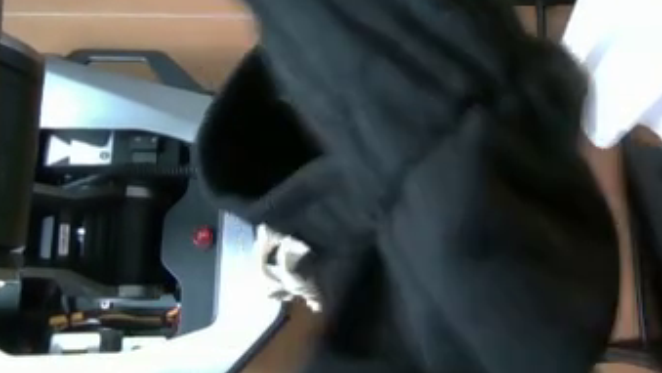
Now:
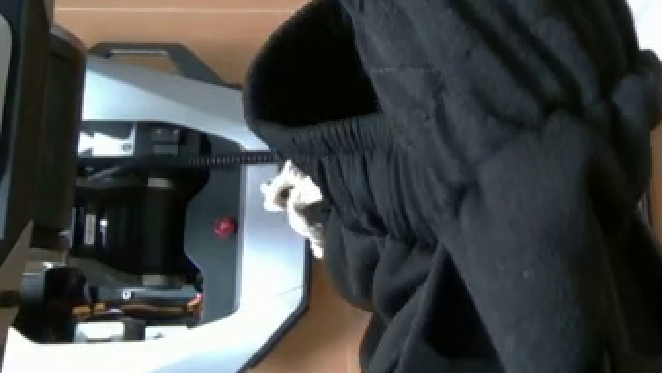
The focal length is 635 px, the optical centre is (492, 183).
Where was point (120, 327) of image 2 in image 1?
[96, 338]
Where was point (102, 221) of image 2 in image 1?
[79, 230]
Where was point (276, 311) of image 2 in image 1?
[254, 323]
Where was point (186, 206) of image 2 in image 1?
[164, 215]
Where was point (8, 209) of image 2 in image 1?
out of view
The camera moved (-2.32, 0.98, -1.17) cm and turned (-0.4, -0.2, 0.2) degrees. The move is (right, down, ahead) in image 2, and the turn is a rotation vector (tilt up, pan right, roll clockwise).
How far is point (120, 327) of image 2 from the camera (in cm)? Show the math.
Match in image 1: (96, 338)
Lens distortion: too large to triangulate
Depth by eye ≈ 93.4 cm
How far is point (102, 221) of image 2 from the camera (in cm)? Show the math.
Match in image 1: (79, 230)
Lens distortion: too large to triangulate
Depth by eye ≈ 90.8 cm
